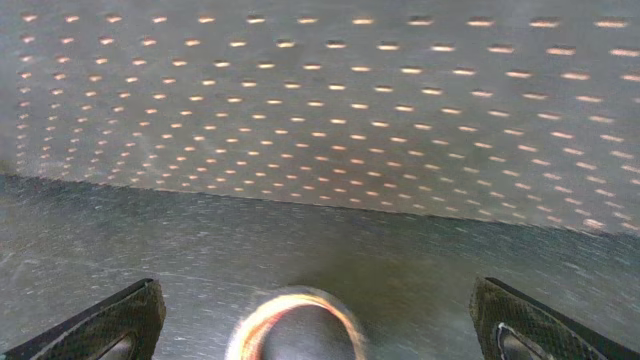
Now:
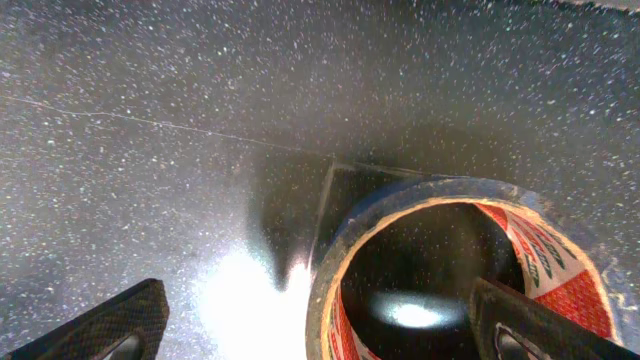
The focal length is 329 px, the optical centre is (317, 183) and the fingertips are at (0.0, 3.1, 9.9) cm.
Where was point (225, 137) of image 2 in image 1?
[197, 279]
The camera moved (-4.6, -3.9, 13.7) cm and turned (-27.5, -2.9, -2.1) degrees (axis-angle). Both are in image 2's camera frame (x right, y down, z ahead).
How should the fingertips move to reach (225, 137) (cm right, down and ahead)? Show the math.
Same point in image 1: (197, 279)
Lens distortion: small, but the shift is too small to rely on once the turn is undone
Depth ≈ 15.3 cm
Right of the camera = (x - centre x) × depth / focal length = (225 - 317) × 15.3 / 329 = -4.3 cm
Down from the camera = (y - centre y) × depth / focal length = (137 - 183) × 15.3 / 329 = -2.1 cm
Offset = (right, down, depth) - fingertips = (-4.3, -2.1, 15.3) - (0.0, 3.1, 9.9) = (-4.3, -5.2, 5.4) cm
Would the fingertips close on that exact spot? no
